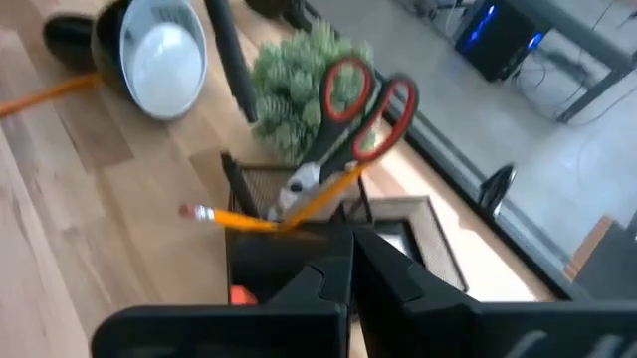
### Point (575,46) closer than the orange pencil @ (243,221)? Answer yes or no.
no

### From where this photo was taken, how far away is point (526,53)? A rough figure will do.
2504 mm or so.

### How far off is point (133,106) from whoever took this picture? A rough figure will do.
362 mm, roughly.

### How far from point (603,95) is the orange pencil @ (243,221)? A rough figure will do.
It's about 3776 mm.

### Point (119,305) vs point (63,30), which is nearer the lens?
Point (119,305) is the nearer one.

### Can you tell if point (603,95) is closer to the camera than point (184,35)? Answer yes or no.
no

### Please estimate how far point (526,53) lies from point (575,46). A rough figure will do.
392 mm

